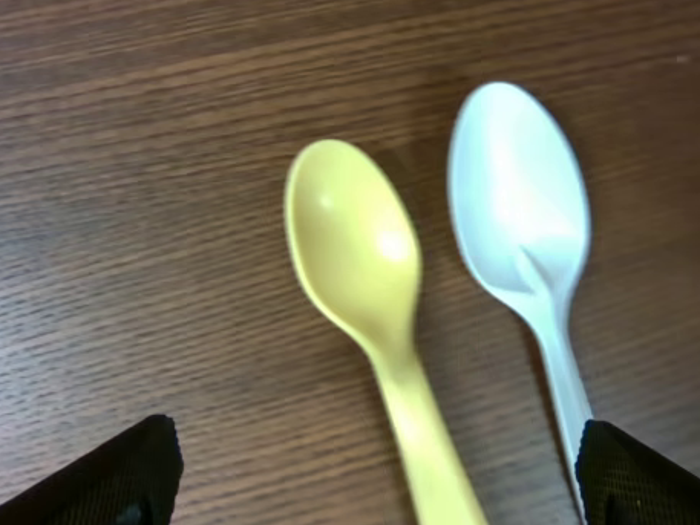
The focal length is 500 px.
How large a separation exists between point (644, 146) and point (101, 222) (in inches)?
6.32

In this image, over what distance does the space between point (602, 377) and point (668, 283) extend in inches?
1.39

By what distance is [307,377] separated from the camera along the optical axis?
0.470 ft

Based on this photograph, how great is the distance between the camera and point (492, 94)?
4.95 inches

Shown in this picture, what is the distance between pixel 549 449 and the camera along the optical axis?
0.145 meters

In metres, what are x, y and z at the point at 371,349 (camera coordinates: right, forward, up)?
(0.006, 0.132, -0.023)

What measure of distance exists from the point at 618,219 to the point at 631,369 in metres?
0.046

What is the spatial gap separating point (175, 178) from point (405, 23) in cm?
8.0

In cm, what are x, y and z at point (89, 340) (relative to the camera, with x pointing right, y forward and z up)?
(-7.2, 14.2, -2.2)

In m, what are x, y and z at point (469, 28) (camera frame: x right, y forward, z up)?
(0.035, 0.144, 0.069)

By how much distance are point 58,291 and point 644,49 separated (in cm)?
18.5

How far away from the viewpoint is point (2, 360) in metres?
0.141

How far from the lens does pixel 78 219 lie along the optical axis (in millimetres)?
142

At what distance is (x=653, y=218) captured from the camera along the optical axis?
14.6 cm

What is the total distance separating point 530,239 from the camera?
0.134 meters

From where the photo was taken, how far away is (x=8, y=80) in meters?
0.141

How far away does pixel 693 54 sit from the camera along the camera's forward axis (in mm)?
146

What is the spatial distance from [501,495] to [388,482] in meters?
0.034
